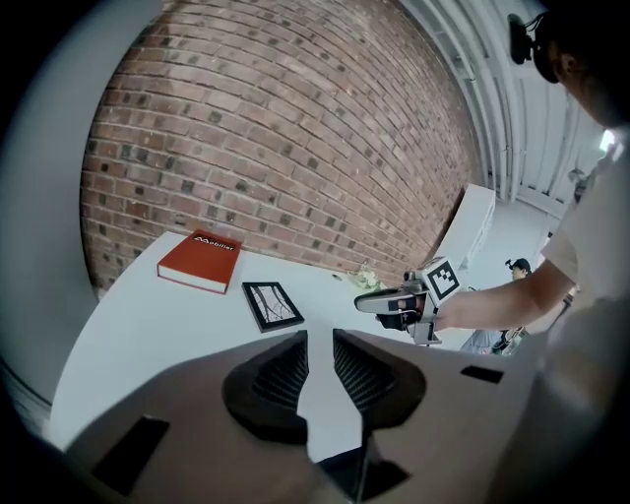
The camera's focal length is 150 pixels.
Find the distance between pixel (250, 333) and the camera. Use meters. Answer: 0.266 meters
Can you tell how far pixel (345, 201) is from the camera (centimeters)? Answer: 63.2 centimeters
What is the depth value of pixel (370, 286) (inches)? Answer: 27.9 inches
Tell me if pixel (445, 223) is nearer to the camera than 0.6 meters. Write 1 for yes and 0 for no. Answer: 0
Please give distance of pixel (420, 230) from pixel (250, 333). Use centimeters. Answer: 123.2 centimeters
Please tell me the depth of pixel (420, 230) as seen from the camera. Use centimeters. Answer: 99.8 centimeters
